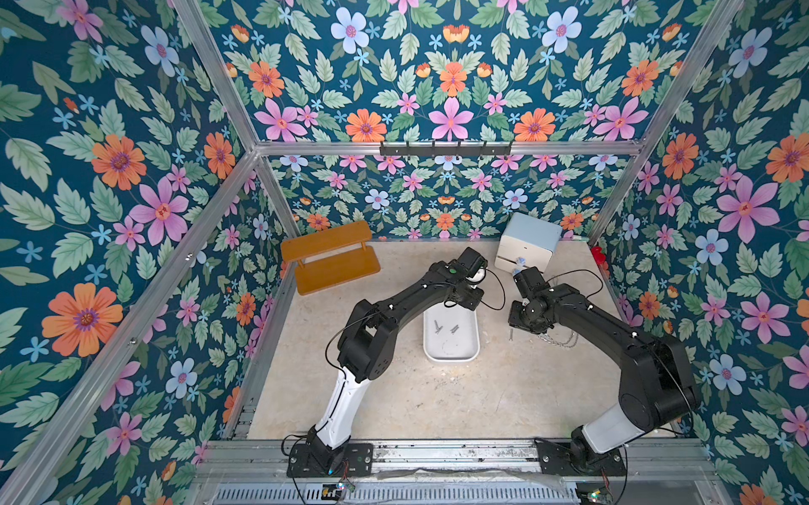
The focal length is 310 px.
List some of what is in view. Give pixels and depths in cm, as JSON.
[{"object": "aluminium front rail", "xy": [436, 473], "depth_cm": 73.2}]
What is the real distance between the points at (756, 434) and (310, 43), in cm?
132.9
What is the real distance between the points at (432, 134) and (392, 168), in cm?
17.4
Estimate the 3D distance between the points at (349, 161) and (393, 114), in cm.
21.6
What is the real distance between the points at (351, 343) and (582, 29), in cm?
88.5
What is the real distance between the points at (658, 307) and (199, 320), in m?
1.27
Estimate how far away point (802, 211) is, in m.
0.57
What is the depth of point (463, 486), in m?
0.72
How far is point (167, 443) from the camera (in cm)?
66.8
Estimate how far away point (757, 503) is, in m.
0.65
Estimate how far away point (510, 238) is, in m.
1.02
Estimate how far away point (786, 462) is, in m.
0.59
